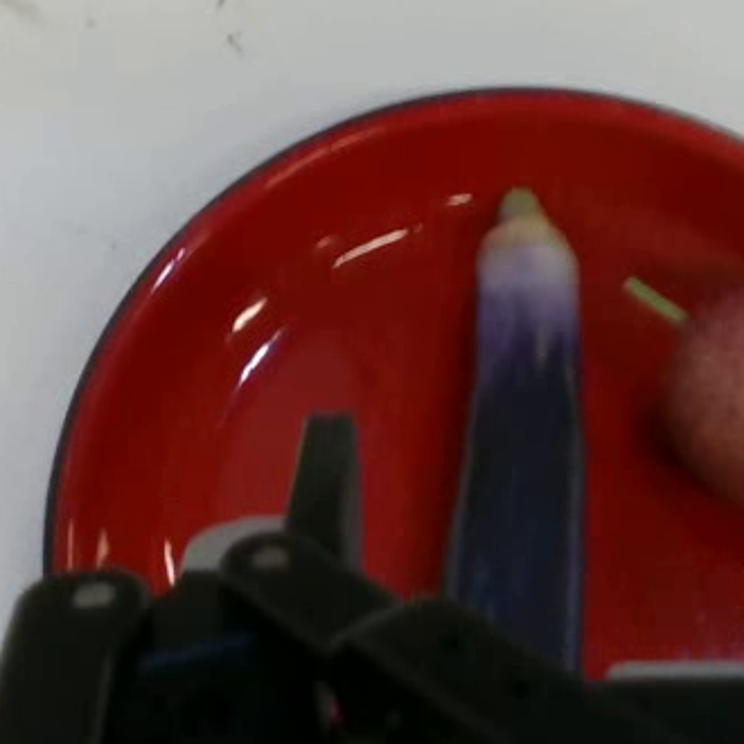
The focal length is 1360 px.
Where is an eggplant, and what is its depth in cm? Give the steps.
Position in the image: (517, 548)
Opposite edges: (469, 425), (579, 431)
Size in pixels = sqrt((579 - 469)**2 + (431 - 425)**2) = 110 px
Real size ~ 2.9 cm
Depth = focal length * real size / size in pixels = 1360 * 2.9 / 110 = 35.9 cm
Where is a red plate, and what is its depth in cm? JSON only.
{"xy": [316, 291], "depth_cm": 41.4}
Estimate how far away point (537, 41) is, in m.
0.454
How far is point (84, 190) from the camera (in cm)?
44.7
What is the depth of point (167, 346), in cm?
39.2
